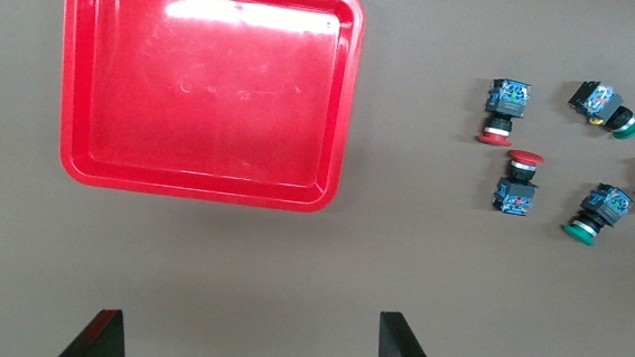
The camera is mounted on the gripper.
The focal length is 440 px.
To line the gripper up with the red tray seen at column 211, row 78 in its own frame, it must move 0.12 m up.
The gripper's remaining advance to be level with the red tray is 0.37 m.
To line up with the red tray, the gripper must shift left.
